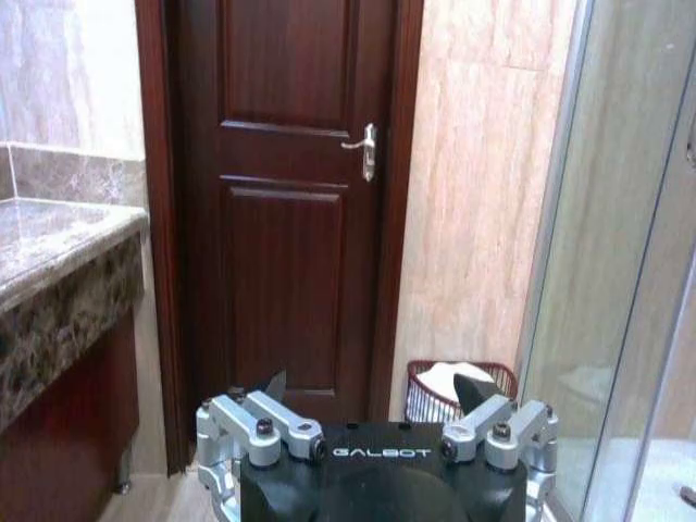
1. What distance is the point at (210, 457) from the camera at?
~16.4 centimetres.
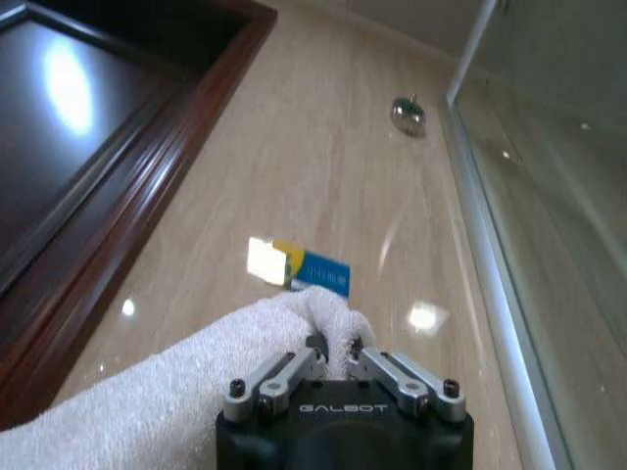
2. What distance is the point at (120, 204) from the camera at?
~42.2 centimetres.
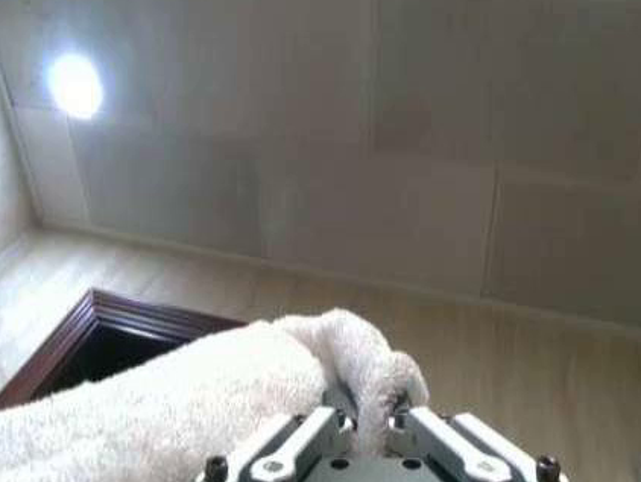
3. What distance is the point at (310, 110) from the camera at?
~120.1 centimetres.
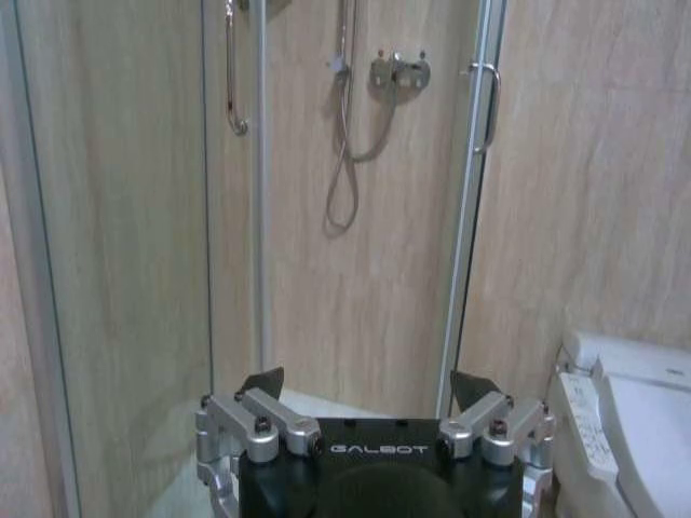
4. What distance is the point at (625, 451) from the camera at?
~84.3 centimetres.
